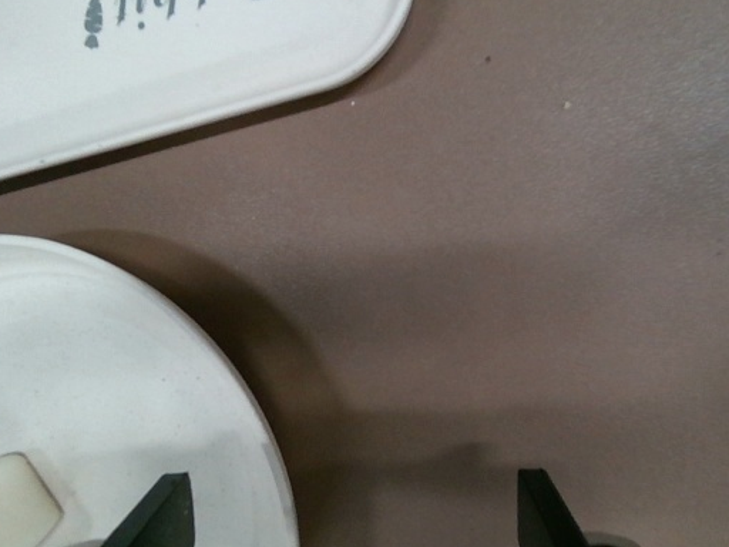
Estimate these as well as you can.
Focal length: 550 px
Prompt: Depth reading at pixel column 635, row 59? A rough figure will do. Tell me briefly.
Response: Roughly 6 inches from the viewpoint.

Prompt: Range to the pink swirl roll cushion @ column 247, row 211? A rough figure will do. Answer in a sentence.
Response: I don't see a pink swirl roll cushion.

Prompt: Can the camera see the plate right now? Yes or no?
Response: Yes

